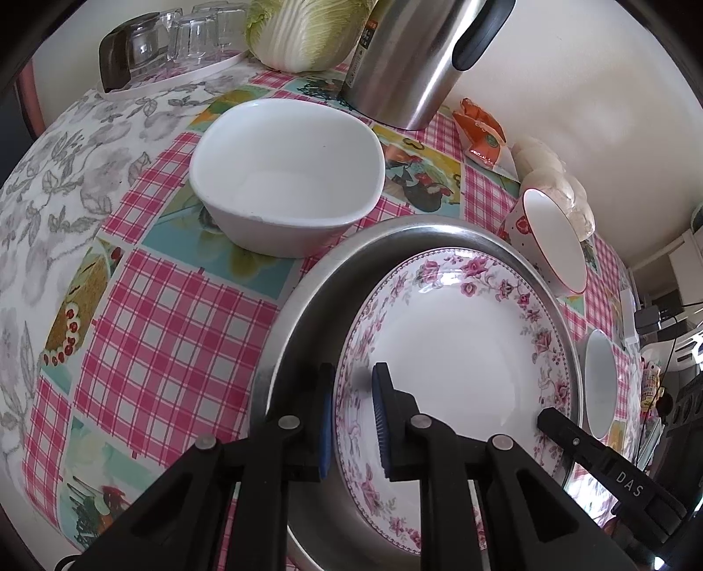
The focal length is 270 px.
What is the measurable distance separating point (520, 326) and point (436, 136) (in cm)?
26.6

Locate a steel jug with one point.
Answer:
(413, 57)

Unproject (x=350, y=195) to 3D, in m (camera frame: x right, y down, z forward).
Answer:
(0.000, -0.069, 0.164)

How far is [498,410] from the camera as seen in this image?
150mm

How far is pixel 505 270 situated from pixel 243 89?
0.335 metres

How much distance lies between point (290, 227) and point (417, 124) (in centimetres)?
26.5

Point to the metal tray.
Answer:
(298,316)

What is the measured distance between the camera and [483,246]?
15.5 centimetres

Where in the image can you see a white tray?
[175, 79]

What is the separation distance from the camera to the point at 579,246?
0.694ft

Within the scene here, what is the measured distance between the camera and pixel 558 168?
0.258 meters

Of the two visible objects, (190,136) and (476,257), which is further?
(190,136)

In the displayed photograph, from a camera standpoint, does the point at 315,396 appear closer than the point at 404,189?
Yes

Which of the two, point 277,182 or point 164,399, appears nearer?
point 164,399

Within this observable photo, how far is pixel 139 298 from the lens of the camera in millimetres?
136

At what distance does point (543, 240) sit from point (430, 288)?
0.205m

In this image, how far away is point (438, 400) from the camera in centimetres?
14.0

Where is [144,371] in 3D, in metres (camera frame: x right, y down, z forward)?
(-0.125, 0.042, 0.124)

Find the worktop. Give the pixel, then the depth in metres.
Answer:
(167,333), 0.137 metres

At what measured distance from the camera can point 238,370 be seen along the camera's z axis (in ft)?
0.473

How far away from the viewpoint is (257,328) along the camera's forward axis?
0.155 meters
